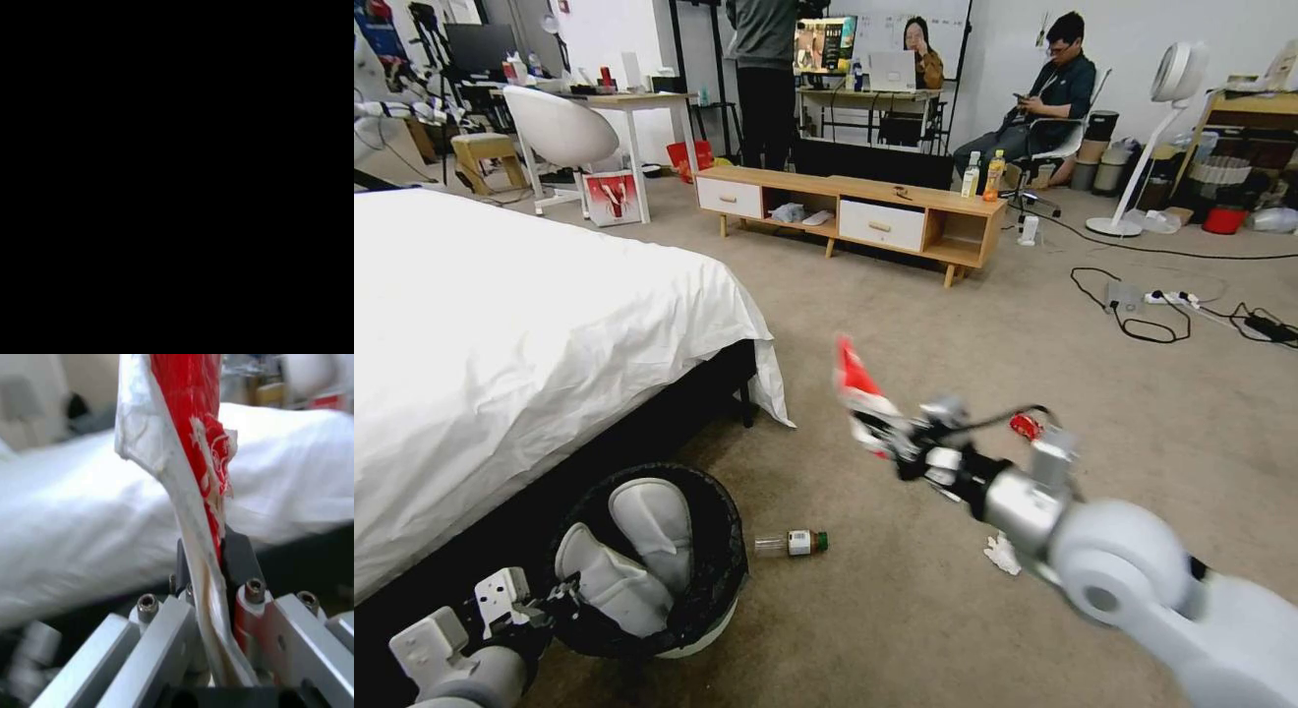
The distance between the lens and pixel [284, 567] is 26 inches.
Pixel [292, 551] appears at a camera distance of 25 inches.
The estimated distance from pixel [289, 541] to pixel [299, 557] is 2 inches.
